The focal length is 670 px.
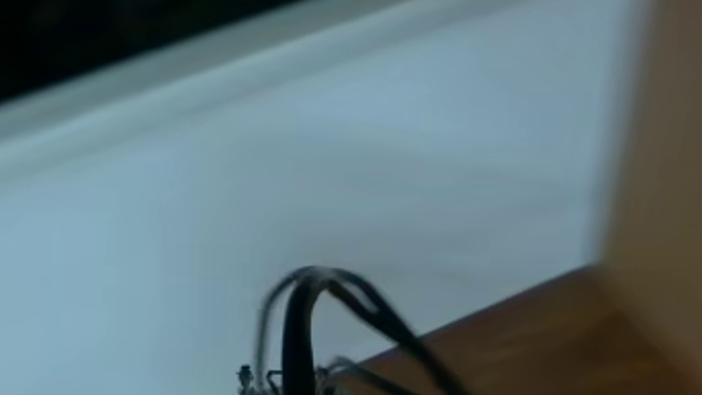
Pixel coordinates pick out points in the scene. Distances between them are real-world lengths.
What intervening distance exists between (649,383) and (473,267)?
19.4 centimetres

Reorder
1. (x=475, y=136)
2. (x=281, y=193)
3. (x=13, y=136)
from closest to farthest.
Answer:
(x=13, y=136) → (x=281, y=193) → (x=475, y=136)

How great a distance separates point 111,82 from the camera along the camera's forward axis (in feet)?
1.402

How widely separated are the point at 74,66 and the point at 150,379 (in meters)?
0.286

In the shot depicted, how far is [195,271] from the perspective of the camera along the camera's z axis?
0.518m

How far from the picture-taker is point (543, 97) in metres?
0.559

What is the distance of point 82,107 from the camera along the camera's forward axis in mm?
414

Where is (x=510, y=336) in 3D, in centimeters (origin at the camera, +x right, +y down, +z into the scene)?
(16.3, 14.4, 69.9)

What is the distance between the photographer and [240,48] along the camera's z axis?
44.2 centimetres

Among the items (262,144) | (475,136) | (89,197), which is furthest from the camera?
(475,136)

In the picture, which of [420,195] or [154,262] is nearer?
[154,262]

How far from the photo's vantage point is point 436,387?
662mm

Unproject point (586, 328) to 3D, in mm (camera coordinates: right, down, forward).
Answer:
(238, 134, 699)

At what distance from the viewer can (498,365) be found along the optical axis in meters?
0.676

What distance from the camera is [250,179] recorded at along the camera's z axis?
0.485m

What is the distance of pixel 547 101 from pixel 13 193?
1.361ft

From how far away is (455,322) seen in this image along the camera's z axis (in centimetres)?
71.6

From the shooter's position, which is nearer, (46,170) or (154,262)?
(46,170)

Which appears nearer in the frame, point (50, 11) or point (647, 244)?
point (50, 11)

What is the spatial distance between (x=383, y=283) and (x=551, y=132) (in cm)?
19.9

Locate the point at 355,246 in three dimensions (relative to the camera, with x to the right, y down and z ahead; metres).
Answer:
(0.002, 0.043, 0.576)

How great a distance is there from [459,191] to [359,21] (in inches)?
7.74

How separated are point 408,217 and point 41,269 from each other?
0.983 feet
